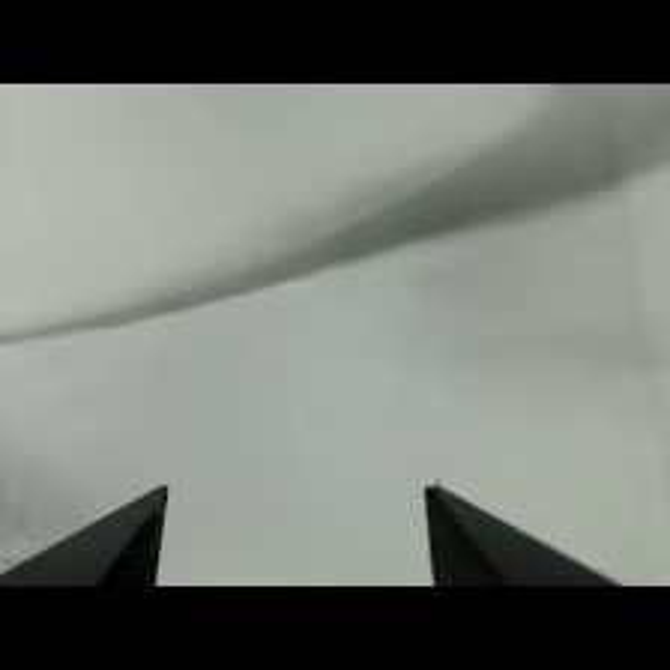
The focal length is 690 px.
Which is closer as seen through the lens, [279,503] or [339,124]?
[339,124]

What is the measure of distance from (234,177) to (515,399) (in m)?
0.130

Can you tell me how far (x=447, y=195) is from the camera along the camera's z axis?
205mm

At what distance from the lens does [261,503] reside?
12.68 inches

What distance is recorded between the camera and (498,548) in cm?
15.0

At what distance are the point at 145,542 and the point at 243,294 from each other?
13.1cm

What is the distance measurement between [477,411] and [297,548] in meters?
0.128

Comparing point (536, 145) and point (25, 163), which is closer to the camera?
point (536, 145)

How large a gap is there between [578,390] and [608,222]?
0.049 meters

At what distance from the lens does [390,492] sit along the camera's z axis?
264 mm

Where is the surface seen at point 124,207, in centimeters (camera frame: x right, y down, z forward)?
(-7.5, -7.4, 30.9)

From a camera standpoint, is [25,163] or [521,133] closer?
[521,133]

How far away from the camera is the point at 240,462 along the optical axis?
321 millimetres

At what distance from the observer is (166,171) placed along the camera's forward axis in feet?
0.924

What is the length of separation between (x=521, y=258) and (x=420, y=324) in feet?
0.138

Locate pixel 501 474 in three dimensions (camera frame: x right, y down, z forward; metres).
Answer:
(0.070, 0.034, 0.228)

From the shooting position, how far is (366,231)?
0.750 feet

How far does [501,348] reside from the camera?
8.33 inches

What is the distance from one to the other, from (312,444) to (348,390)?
0.036m

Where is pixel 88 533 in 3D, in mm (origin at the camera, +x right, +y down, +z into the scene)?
(-47, 37, 158)

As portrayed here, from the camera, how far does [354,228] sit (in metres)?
0.231
